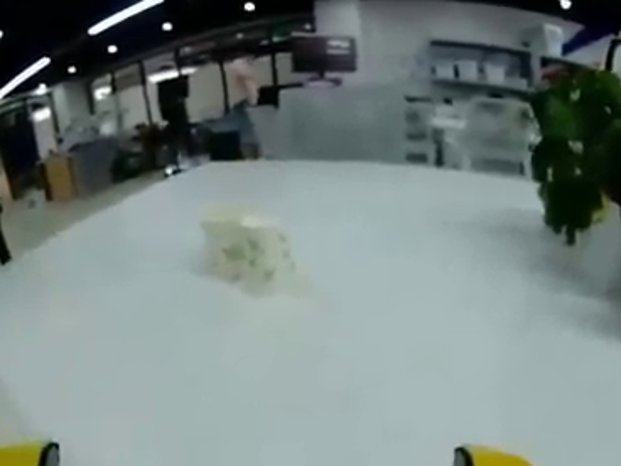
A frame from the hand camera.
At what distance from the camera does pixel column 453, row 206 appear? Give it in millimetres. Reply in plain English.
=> It's about 692mm away.
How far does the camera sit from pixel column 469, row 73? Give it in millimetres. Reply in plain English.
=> Somewhere near 4177mm.
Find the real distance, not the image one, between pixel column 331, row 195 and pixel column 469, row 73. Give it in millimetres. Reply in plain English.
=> ~4559mm
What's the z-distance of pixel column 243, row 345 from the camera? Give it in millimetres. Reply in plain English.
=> 321mm or so.
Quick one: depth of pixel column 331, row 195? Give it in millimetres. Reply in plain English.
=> 771mm.
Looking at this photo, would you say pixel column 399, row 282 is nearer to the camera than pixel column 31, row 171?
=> Yep.
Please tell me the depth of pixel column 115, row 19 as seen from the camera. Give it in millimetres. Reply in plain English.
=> That's 3650mm.
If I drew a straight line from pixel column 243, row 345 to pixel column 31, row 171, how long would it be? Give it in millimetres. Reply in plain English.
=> Estimated: 6893mm.
